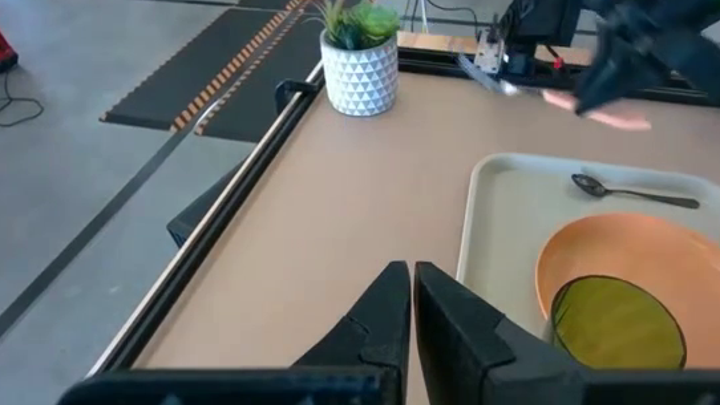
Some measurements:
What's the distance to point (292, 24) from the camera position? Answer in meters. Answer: 3.249 m.
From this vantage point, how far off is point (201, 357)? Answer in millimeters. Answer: 495 mm.
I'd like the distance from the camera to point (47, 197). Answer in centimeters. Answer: 215.7 cm.
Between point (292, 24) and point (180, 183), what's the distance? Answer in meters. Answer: 1.702 m.
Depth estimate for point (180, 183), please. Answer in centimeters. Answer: 215.6 cm.
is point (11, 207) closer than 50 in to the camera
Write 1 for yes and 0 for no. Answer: 0
